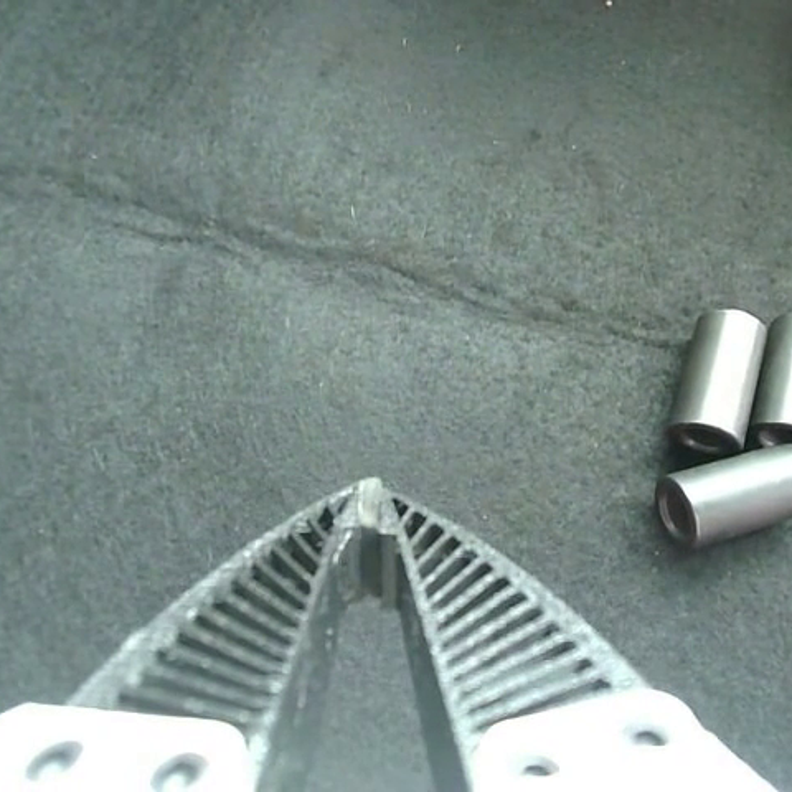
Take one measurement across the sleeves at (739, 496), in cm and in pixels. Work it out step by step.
Real size ≈ 1.8 cm
Edge pixels: (728, 457), (749, 532)
Apparent size = √((749 − 728)² + (532 − 457)²) = 78 px
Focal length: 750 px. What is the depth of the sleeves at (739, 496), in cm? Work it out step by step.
Distance = focal length × real size ÷ apparent size = 750 × 1.8 ÷ 78 = 17.3 cm
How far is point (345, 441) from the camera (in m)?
0.180
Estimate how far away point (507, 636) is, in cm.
9.6
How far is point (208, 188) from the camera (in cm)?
20.2
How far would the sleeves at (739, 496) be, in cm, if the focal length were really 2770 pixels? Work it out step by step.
Distance = focal length × real size ÷ apparent size = 2770 × 1.8 ÷ 78 = 63.9 cm
